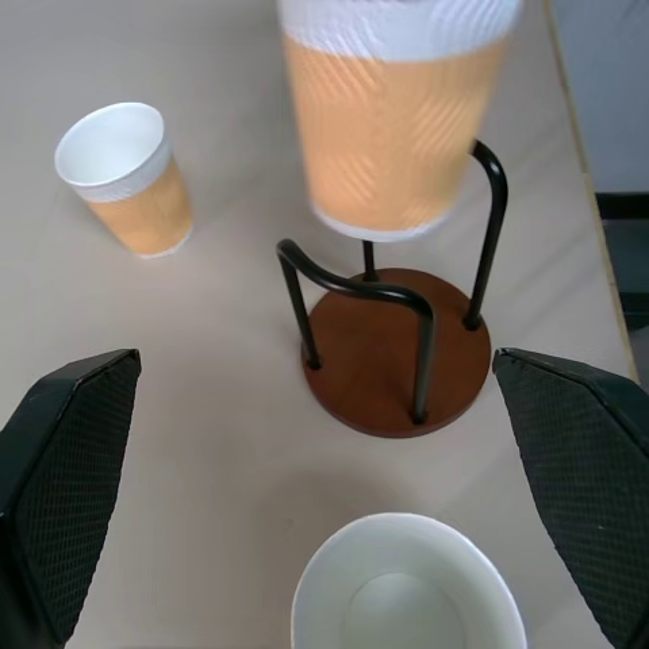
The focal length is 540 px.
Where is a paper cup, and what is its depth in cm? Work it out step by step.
Pixel: (114, 156)
Opposite edges: (84, 117), (190, 231)
Size in the image = √((190 - 84)² + (231 - 117)²) = 156 px
Real size ≈ 10.1 cm
Depth = focal length × real size / size in the image = 540 × 10.1 / 156 = 35.0 cm
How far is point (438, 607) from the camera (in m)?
0.23
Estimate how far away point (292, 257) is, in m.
0.20
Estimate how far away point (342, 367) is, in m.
0.30
